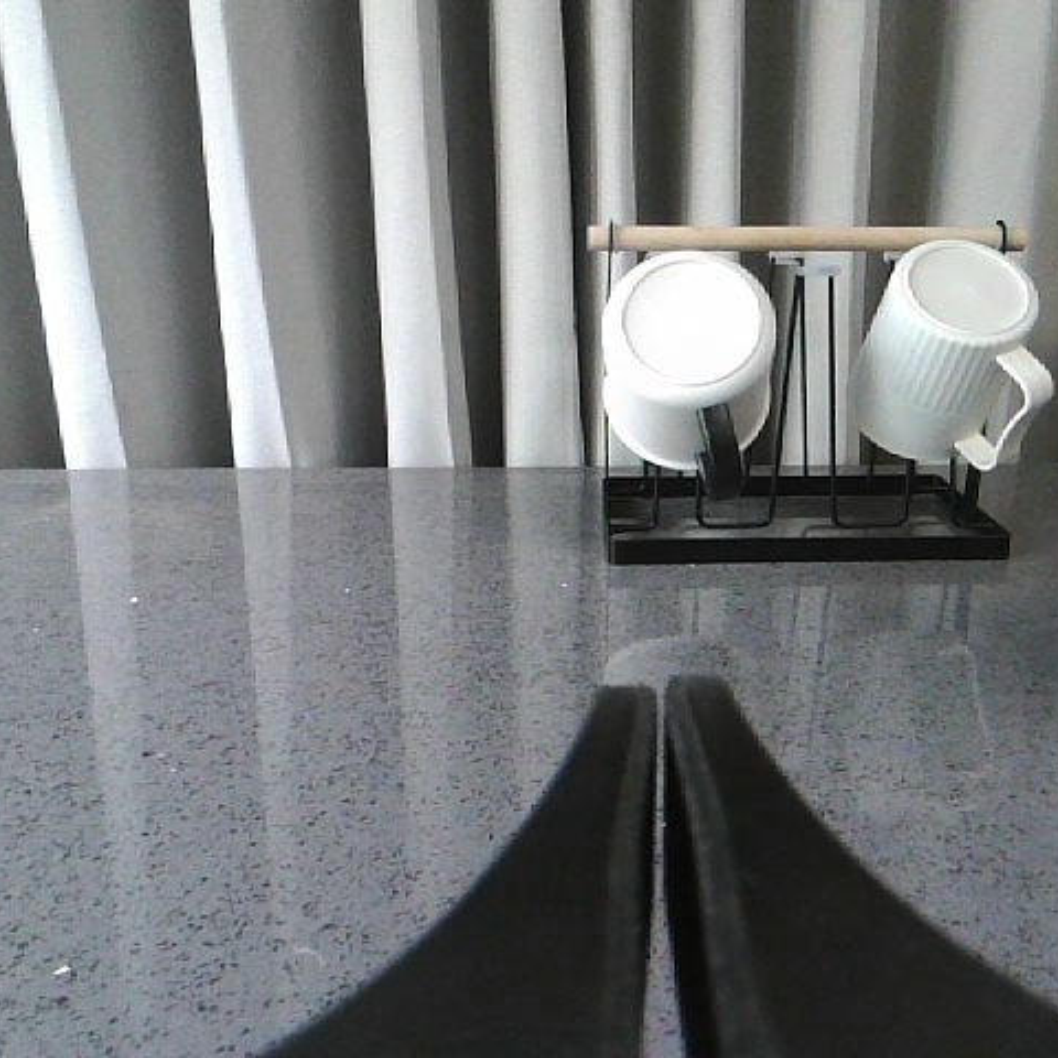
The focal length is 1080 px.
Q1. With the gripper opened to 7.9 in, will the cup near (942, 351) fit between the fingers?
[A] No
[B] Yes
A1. [B] Yes

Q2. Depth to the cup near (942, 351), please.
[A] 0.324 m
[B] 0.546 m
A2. [B] 0.546 m

